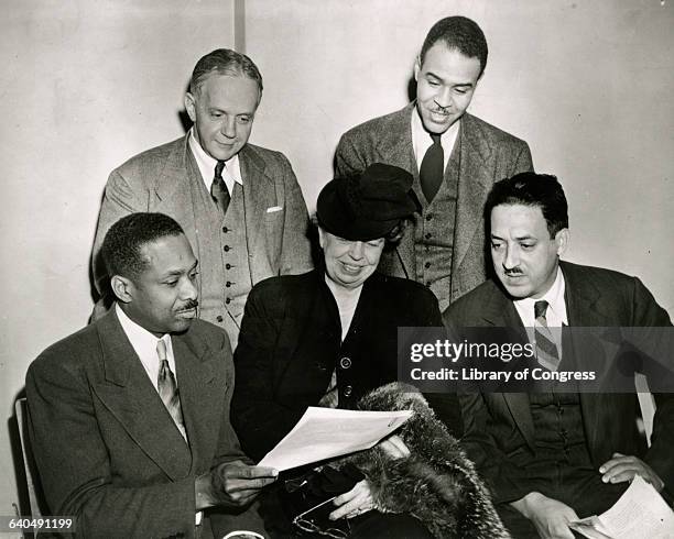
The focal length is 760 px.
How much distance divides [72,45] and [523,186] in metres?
2.00

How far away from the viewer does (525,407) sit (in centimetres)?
246

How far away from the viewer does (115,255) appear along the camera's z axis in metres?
2.23

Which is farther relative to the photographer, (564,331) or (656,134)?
(656,134)

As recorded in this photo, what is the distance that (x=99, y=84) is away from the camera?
328cm

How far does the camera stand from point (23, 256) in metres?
3.28

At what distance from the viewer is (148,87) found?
3.33 meters

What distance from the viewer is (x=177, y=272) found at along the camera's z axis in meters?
2.21

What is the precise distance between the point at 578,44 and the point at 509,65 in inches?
12.7

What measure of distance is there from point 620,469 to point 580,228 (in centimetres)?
146

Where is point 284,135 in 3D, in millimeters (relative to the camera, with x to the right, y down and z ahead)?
(-243, -621, 3504)

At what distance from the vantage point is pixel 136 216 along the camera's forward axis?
228 centimetres

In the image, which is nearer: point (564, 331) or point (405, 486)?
point (405, 486)

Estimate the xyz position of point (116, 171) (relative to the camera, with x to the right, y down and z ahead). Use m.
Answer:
(-0.85, -0.38, 2.90)

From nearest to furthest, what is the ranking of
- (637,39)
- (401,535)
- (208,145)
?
(401,535), (208,145), (637,39)

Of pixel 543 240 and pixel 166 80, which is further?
pixel 166 80

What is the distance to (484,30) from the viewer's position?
3422 millimetres

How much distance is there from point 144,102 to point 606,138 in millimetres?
2115

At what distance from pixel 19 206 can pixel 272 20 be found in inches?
54.1

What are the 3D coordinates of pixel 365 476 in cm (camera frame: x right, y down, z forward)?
(8, 57, 207)

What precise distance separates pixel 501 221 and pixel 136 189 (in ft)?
4.47

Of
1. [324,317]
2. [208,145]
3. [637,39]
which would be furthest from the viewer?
[637,39]

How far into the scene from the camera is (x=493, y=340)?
2545mm
